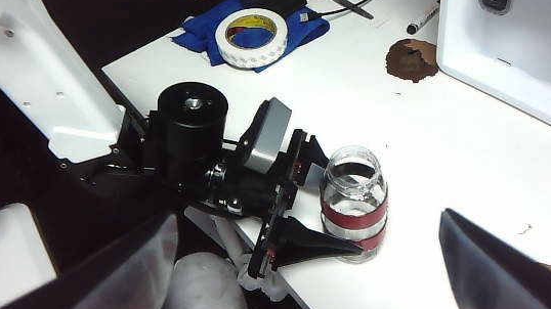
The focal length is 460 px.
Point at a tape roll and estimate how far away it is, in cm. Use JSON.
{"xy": [242, 56], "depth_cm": 70.8}
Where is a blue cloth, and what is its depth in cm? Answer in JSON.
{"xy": [198, 38], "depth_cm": 80.2}
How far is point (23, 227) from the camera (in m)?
0.608
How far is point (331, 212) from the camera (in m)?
0.430
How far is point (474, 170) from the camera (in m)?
0.543
